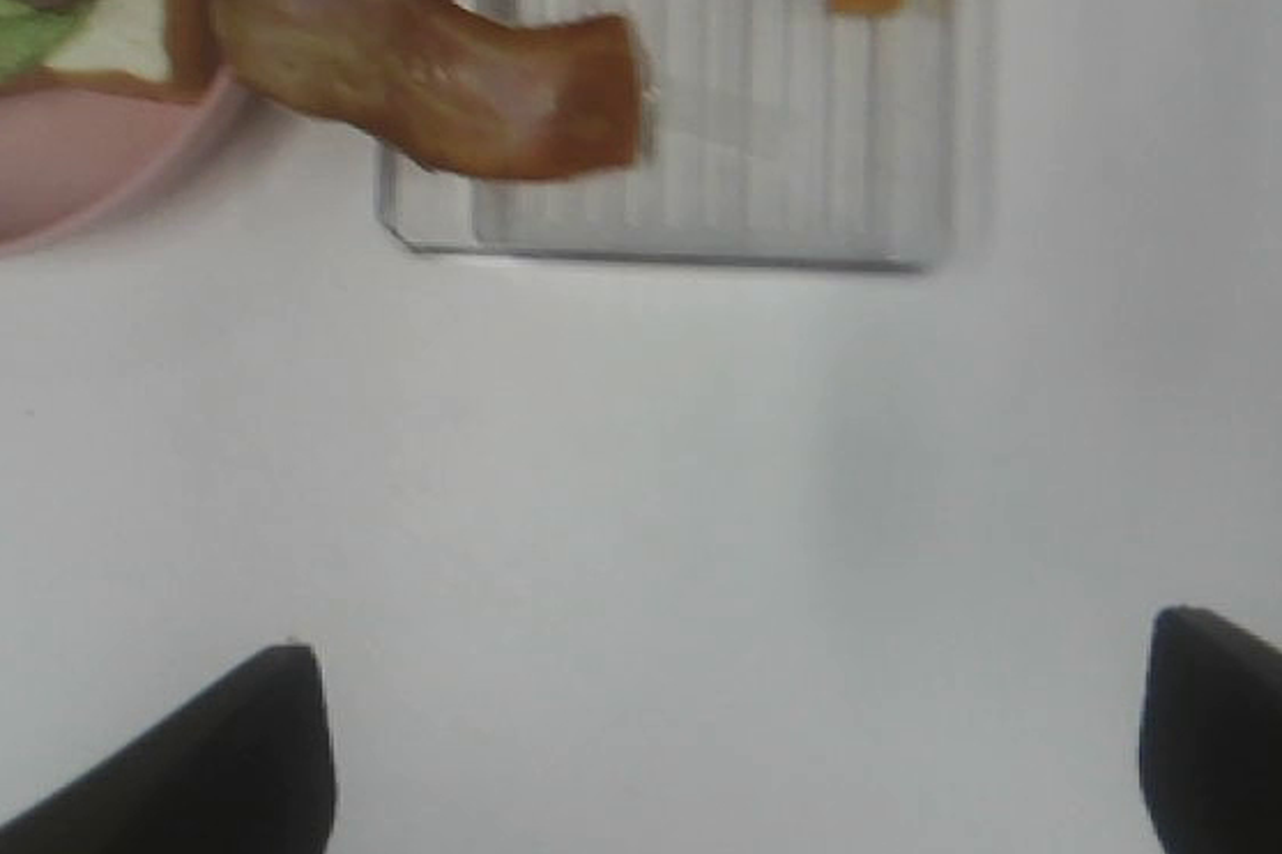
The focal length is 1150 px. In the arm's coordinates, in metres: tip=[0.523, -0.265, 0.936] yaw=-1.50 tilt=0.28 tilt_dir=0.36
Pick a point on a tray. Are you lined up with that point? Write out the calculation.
Tray: at (799, 134)
Where the gripper would land: (757, 455)
Offset right in the picture ~ 0.010 m
Offset up in the picture ~ 0.086 m
Picture right, in the arm's axes = (cos(yaw), sin(yaw)) = (cos(-1.50), sin(-1.50)) = (0.071, -0.997)
Picture up, in the arm's axes = (-sin(yaw), cos(yaw)) = (0.997, 0.071)
Move = offset right * picture right + offset up * picture up = 0.010 * (0.071, -0.997) + 0.086 * (0.997, 0.071) = (0.086, -0.004) m
Goal = tip + move = (0.523, -0.265) + (0.086, -0.004) = (0.609, -0.269) m
Distance to move = sqrt(0.086**2 + (-0.004)**2) = 0.086 m
Lined up (within 0.02 m)? 0.086 >= 0.02, so no
